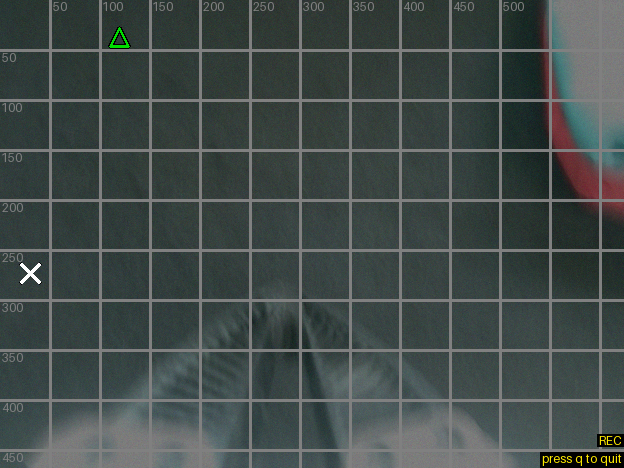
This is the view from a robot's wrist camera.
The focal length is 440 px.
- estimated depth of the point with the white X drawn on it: 0.174 metres
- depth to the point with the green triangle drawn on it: 0.221 metres
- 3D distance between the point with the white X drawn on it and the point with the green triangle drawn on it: 0.123 metres
